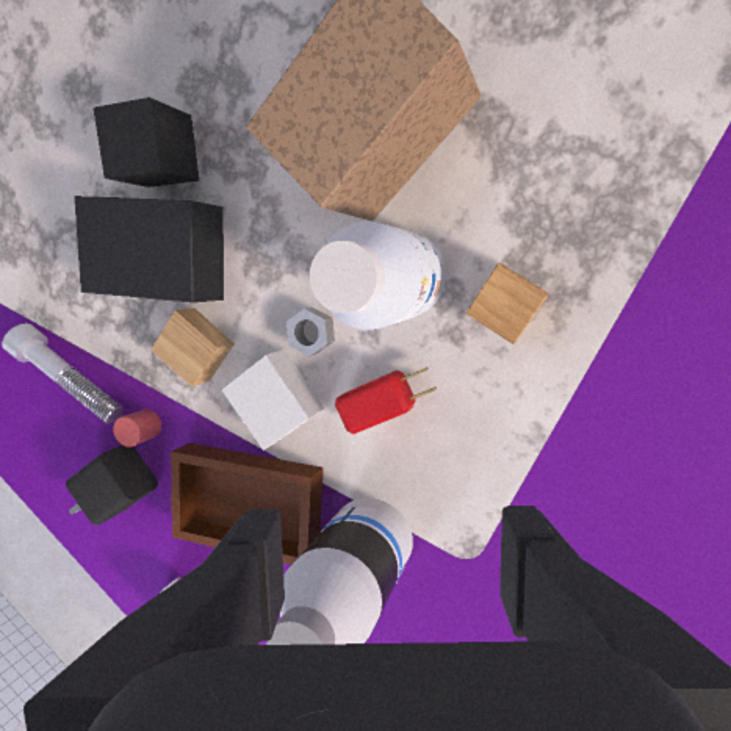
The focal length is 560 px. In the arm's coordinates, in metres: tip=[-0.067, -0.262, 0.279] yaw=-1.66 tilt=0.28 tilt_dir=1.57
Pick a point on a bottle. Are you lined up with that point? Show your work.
Bottle: pixel (376, 274)
Where the gripper would land: (480, 396)
Error right in the image ≈ -0.033 m
Error up in the image ≈ 0.072 m
Image right, in the arm's axes = (cos(yaw), sin(yaw)) = (cos(-1.66), sin(-1.66)) = (-0.089, -0.996)
Image up, in the arm's axes = (-sin(yaw), cos(yaw)) = (0.996, -0.089)
Move = error right × image right + error up × image up = -0.033 × (-0.089, -0.996) + 0.072 × (0.996, -0.089) = (0.075, 0.026) m
Goal = tip + move = (-0.067, -0.262) + (0.075, 0.026) = (0.008, -0.236) m
Distance to move = √(0.075² + 0.026²) = 0.079 m
Lined up (within 0.02 m)? 0.079 ≥ 0.02, so no
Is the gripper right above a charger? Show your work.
Charger: pixel (378, 401)
Where the gripper would land: (480, 396)
Error right in the image ≈ -0.057 m
Error up in the image ≈ 0.000 m
Image right, in the arm's axes = (cos(yaw), sin(yaw)) = (cos(-1.66), sin(-1.66)) = (-0.089, -0.996)
Image up, in the arm's axes = (-sin(yaw), cos(yaw)) = (0.996, -0.089)
Move = error right × image right + error up × image up = -0.057 × (-0.089, -0.996) + 0.000 × (0.996, -0.089) = (0.005, 0.057) m
Goal = tip + move = (-0.067, -0.262) + (0.005, 0.057) = (-0.062, -0.205) m
Distance to move = √(0.005² + 0.057²) = 0.057 m
Lined up (within 0.02 m)? 0.057 ≥ 0.02, so no
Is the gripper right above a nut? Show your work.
Nut: pixel (299, 337)
Where the gripper would land: (480, 396)
Error right in the image ≈ -0.113 m
Error up in the image ≈ 0.035 m
Image right, in the arm's axes = (cos(yaw), sin(yaw)) = (cos(-1.66), sin(-1.66)) = (-0.089, -0.996)
Image up, in the arm's axes = (-sin(yaw), cos(yaw)) = (0.996, -0.089)
Move = error right × image right + error up × image up = -0.113 × (-0.089, -0.996) + 0.035 × (0.996, -0.089) = (0.045, 0.109) m
Goal = tip + move = (-0.067, -0.262) + (0.045, 0.109) = (-0.022, -0.153) m
Distance to move = √(0.045² + 0.109²) = 0.118 m
Lined up (within 0.02 m)? 0.118 ≥ 0.02, so no
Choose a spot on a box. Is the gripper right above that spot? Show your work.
Box: pixel (367, 96)
Where the gripper would land: (480, 396)
Error right in the image ≈ -0.042 m
Error up in the image ≈ 0.148 m
Image right, in the arm's axes = (cos(yaw), sin(yaw)) = (cos(-1.66), sin(-1.66)) = (-0.089, -0.996)
Image up, in the arm's axes = (-sin(yaw), cos(yaw)) = (0.996, -0.089)
Move = error right × image right + error up × image up = -0.042 × (-0.089, -0.996) + 0.148 × (0.996, -0.089) = (0.151, 0.029) m
Goal = tip + move = (-0.067, -0.262) + (0.151, 0.029) = (0.084, -0.233) m
Distance to move = √(0.151² + 0.029²) = 0.154 m
Lined up (within 0.02 m)? 0.154 ≥ 0.02, so no
